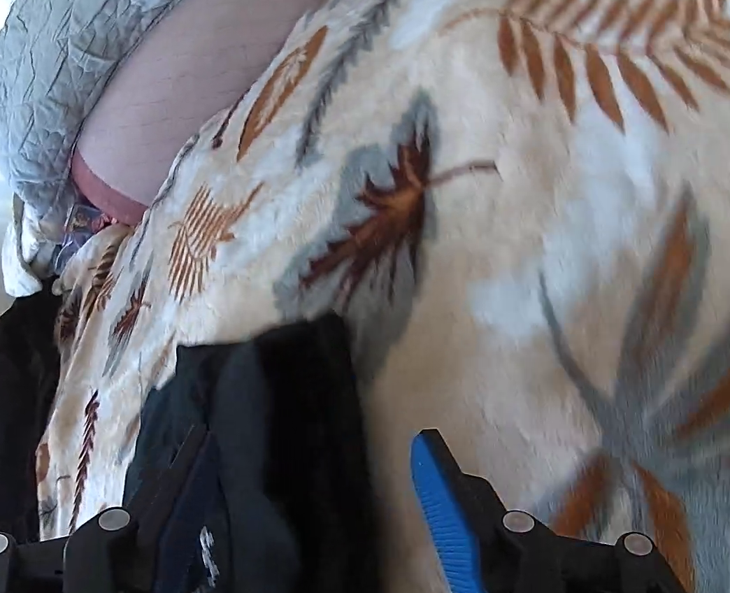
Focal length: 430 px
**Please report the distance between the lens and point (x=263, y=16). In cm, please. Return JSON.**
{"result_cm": 47.2}

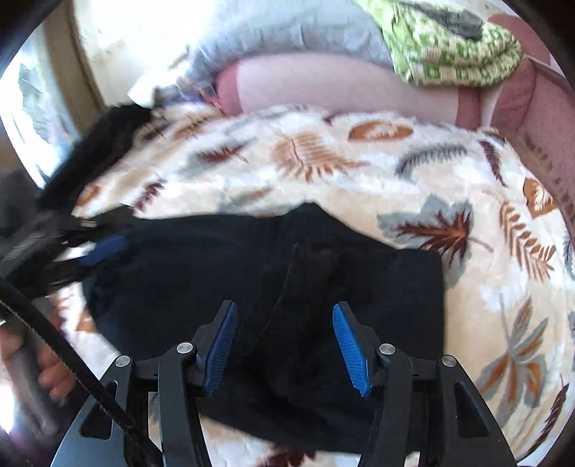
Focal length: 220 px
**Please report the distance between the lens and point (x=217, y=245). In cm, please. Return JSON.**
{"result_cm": 22.5}

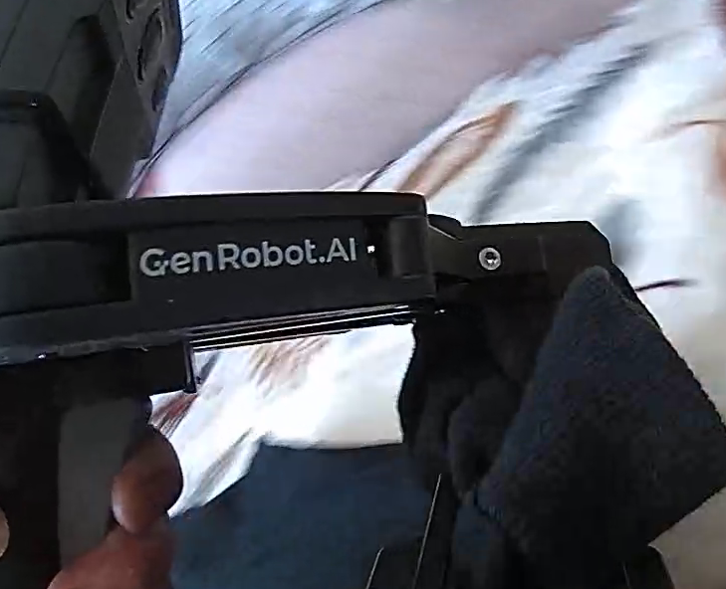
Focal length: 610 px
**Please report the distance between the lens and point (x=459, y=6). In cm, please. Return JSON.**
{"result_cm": 57.5}

